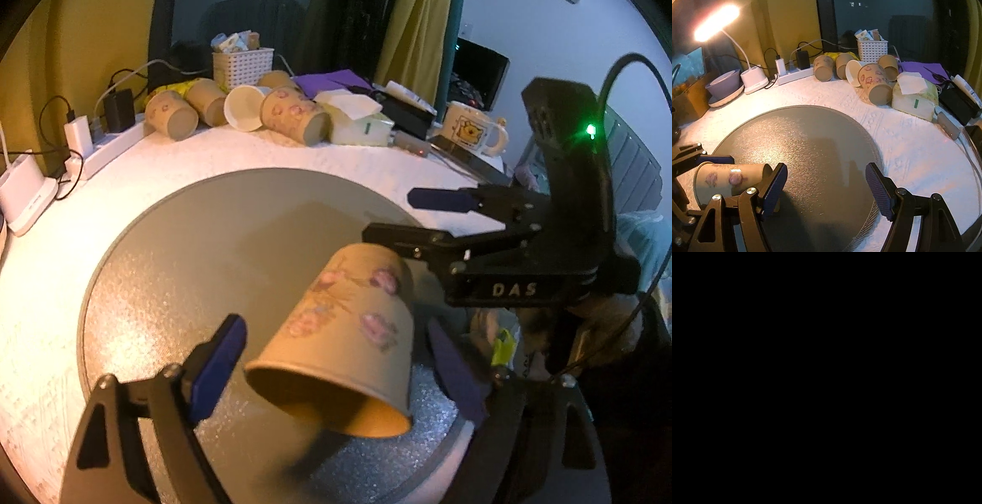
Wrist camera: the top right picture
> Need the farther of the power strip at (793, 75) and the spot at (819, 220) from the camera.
the power strip at (793, 75)
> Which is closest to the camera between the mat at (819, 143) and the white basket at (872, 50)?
the mat
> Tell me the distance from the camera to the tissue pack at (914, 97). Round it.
8 inches
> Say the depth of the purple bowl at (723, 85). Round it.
14 inches
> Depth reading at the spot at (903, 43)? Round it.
19 inches
